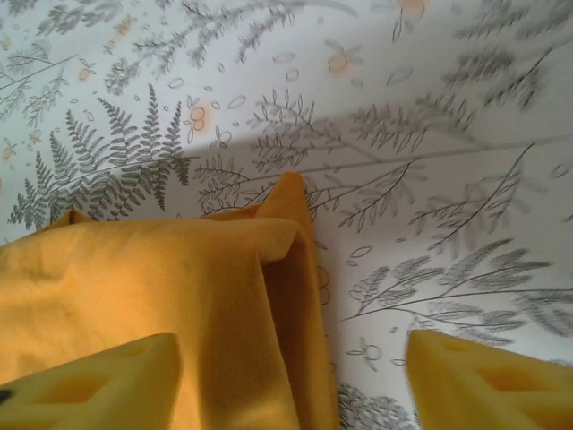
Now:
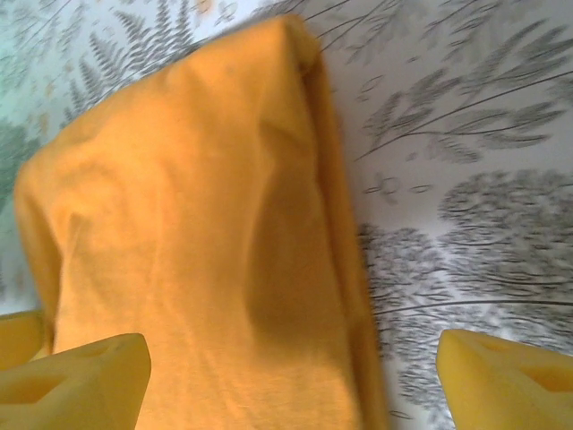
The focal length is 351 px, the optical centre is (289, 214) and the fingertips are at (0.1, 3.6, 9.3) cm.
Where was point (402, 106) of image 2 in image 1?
[388, 280]
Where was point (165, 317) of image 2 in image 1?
out of view
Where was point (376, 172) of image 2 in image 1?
[360, 336]
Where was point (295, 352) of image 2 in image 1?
out of view
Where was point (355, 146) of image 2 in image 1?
[342, 307]
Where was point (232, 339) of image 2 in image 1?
out of view
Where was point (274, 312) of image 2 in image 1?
out of view
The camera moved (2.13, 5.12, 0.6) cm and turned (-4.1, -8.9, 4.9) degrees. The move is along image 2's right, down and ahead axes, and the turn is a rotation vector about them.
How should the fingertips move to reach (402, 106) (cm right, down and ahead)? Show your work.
In image 1: (388, 280)
Lens distortion: small
Corrected for the turn = (388, 280) rotated by (4.1, 8.9, -4.9) degrees = (453, 246)
Disparity in y = 246 - 106 = 140 px
Pixels from centre = 246 - 214 = 32 px
Depth = (focal length * move down - pixels from centre * move ahead) / disparity = (351 * 5.12 - 32 * 0.6) / 140 = (1797.12 - 19.2) / 140 = 1777.92 / 140 = 12.7 cm
Right of the camera = (x - centre x) * depth / focal length = (402 - 289) * 12.7 / 351 = 4.1 cm
Down from the camera = (y - centre y) * depth / focal length = (106 - 214) * 12.7 / 351 = -3.9 cm
From the fingertips = (right, down, depth) - fingertips = (4.1, -3.9, 12.7) - (0.1, 3.6, 9.3) = (4.0, -7.5, 3.4) cm
Between the fingers? no
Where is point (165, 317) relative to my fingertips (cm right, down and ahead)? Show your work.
In image 1: out of view, so can't triangulate
Depth by eye ~ 13.9 cm
Right of the camera = (x - centre x) * depth / focal length = (165 - 289) * 13.9 / 351 = -4.9 cm
Down from the camera = (y - centre y) * depth / focal length = (317 - 214) * 13.9 / 351 = 4.1 cm
From the fingertips = (right, down, depth) - fingertips = (-4.9, 4.1, 13.9) - (0.1, 3.6, 9.3) = (-5.0, 0.5, 4.6) cm
Between the fingers? no
